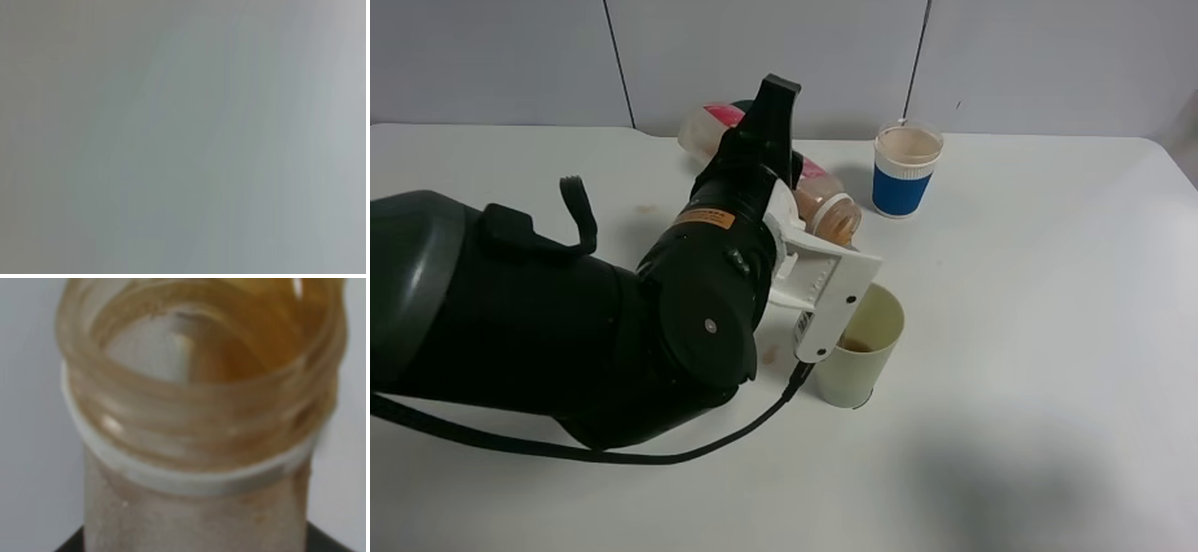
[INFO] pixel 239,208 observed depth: 37.3 cm.
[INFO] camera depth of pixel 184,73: 44.2 cm.
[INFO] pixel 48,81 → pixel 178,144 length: 10.5 cm.
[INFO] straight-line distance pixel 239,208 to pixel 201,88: 9.6 cm.
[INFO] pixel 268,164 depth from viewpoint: 39.2 cm.
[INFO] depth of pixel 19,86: 44.1 cm.
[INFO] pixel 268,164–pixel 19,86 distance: 17.6 cm.
